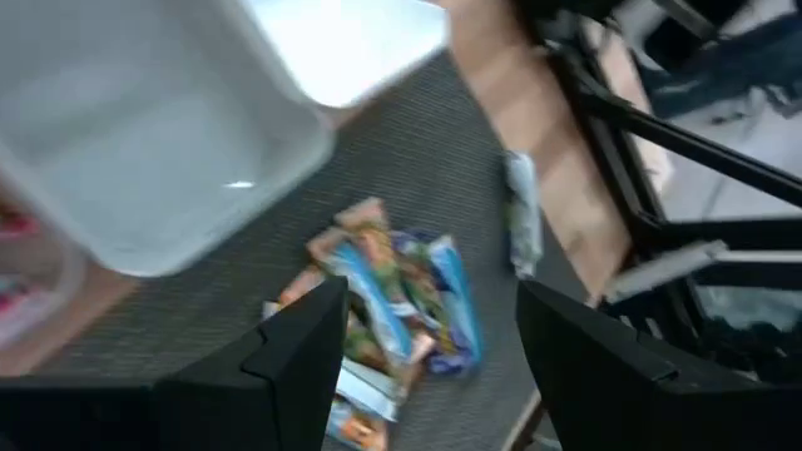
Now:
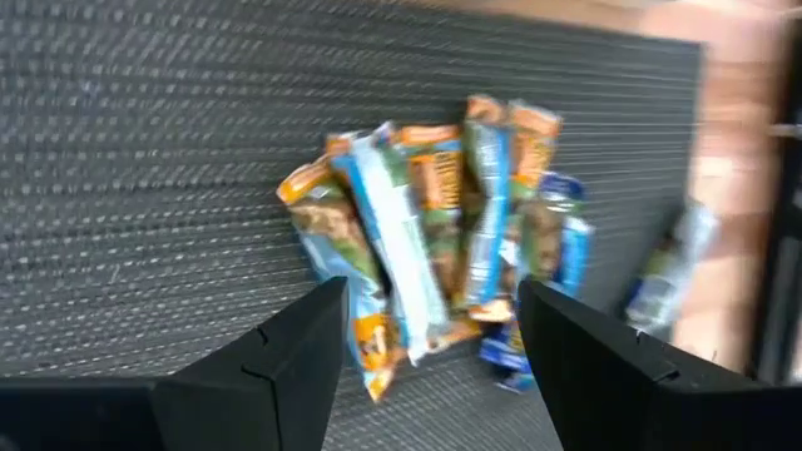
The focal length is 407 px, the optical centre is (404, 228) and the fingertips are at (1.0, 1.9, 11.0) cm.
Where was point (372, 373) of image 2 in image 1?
[372, 446]
